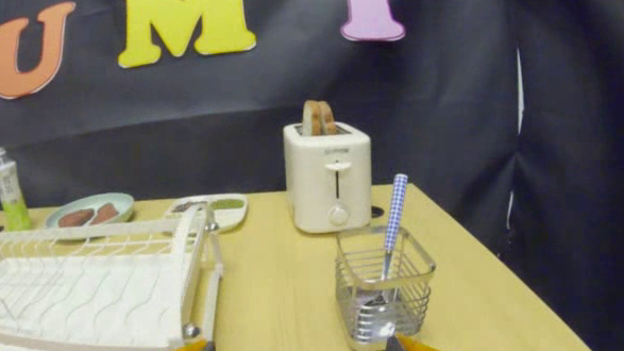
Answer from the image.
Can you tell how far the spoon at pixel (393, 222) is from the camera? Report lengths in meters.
0.305 m or so.
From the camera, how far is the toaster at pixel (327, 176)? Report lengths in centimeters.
Roughly 48.2 cm from the viewpoint.
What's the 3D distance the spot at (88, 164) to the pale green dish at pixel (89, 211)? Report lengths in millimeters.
188 mm or so.
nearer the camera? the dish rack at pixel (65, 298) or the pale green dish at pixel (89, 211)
The dish rack, by the look of it.
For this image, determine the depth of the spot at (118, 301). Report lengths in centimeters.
Close to 32.7 cm.
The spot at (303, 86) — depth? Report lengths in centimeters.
Roughly 78.3 cm.
